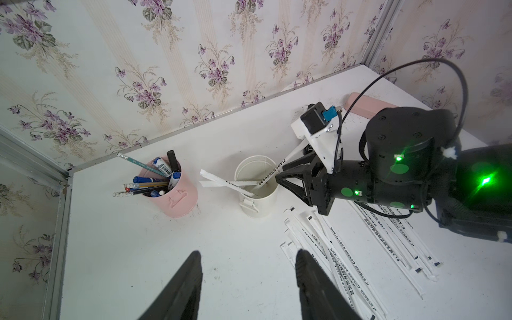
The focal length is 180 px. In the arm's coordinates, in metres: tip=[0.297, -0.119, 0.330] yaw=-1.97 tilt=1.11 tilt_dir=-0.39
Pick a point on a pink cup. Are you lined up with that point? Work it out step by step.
Pink cup: pixel (176, 202)
Going straight down, the gripper lands at: (257, 289)
Error right in the picture ~ -0.167 m
Error up in the picture ~ 0.140 m
Picture right, in the arm's axes = (cos(yaw), sin(yaw)) = (cos(-1.97), sin(-1.97)) = (-0.389, -0.921)
Picture up, in the arm's axes = (-sin(yaw), cos(yaw)) = (0.921, -0.389)
Move = error right * picture right + error up * picture up = -0.167 * (-0.389, -0.921) + 0.140 * (0.921, -0.389) = (0.194, 0.099) m
New position = tip + move = (0.297, -0.119) + (0.194, 0.099) = (0.491, -0.020) m
Distance to move = sqrt(0.194**2 + 0.099**2) = 0.218 m
Lined up (within 0.02 m)? 0.218 >= 0.02, so no
